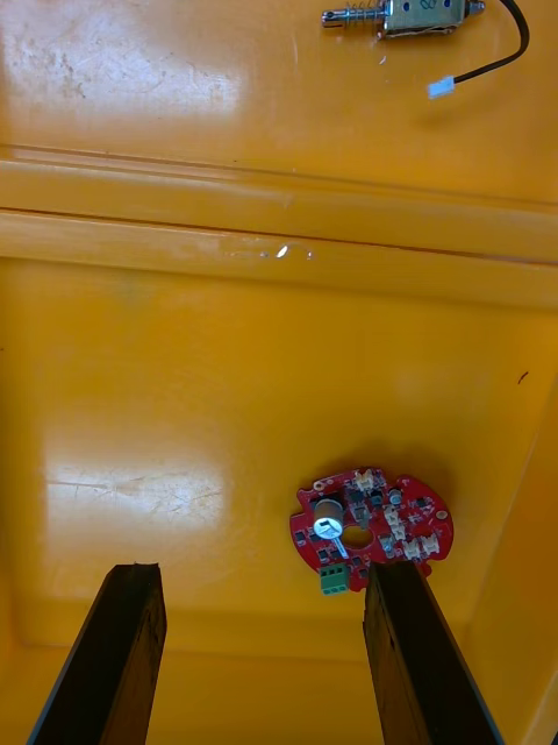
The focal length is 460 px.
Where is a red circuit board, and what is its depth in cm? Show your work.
Pixel: (421, 526)
Opposite edges: (294, 544), (447, 510)
Size in the image = sqrt((447 - 294)^2 + (544 - 510)^2) = 157 px
True size ≈ 9.0 cm
Distance = focal length * true size / size in the image = 460 * 9.0 / 157 = 26.4 cm
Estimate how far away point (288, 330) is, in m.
0.228
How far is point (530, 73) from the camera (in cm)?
18.9
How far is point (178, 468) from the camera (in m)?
0.257
